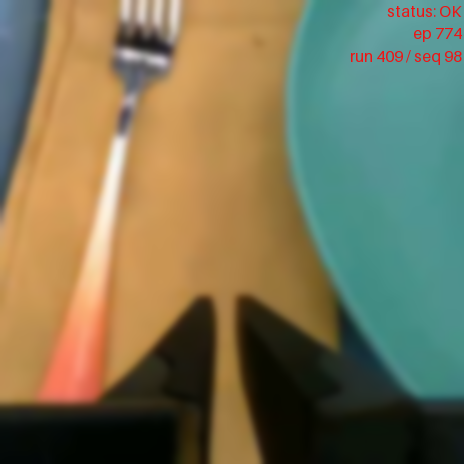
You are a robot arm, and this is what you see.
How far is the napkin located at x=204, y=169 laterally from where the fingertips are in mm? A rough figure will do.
Left by 2 mm

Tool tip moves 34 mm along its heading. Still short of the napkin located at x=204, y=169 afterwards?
Yes

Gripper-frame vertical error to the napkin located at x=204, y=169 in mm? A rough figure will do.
Up by 26 mm

